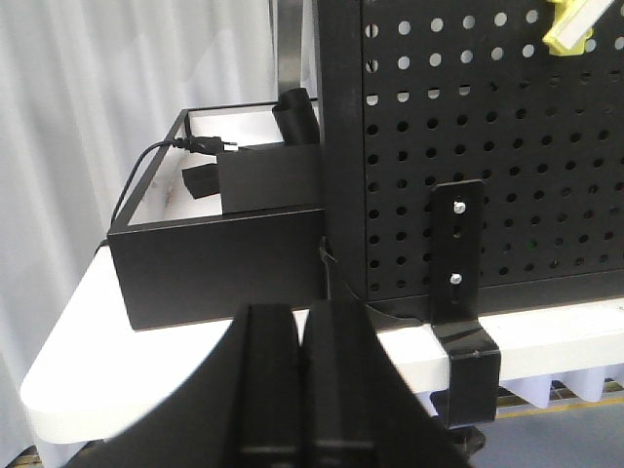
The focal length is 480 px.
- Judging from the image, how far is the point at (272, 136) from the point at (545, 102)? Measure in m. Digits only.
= 0.417
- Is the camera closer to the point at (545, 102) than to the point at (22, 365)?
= yep
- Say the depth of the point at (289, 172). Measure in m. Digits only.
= 0.311
